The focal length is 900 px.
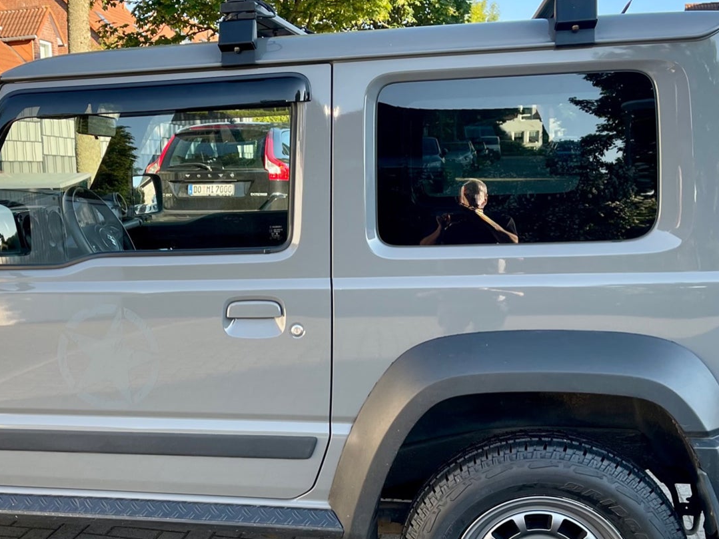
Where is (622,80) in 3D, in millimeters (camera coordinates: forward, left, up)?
(2872, -791, 573)

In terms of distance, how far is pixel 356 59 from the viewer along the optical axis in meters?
2.94

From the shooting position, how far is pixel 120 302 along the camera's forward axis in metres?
2.98

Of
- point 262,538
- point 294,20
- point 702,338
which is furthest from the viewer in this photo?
point 294,20

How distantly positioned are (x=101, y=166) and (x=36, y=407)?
2.93 feet

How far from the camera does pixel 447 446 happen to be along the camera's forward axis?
3247mm

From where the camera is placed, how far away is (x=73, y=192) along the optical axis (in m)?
3.18

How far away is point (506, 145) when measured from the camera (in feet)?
9.48

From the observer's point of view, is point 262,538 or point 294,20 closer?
point 262,538

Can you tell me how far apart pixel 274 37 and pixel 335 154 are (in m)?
0.48

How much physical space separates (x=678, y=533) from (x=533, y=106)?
1385 mm

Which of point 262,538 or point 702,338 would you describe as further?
point 262,538

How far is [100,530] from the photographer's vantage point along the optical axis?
418 centimetres

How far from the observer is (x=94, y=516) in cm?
308

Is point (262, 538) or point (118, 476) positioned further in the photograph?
point (262, 538)

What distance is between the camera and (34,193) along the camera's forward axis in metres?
3.16

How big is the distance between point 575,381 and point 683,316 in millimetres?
371

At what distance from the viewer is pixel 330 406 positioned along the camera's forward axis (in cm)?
298

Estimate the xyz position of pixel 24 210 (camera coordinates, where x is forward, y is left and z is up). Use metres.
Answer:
(3.15, 1.21, 0.22)

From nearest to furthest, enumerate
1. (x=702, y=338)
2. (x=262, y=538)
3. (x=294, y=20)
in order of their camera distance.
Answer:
(x=702, y=338) < (x=262, y=538) < (x=294, y=20)

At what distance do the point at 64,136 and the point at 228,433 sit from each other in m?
1.23

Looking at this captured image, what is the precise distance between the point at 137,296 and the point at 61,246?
0.38 m

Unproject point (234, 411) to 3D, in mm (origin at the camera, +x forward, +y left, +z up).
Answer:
(3013, 423, -480)
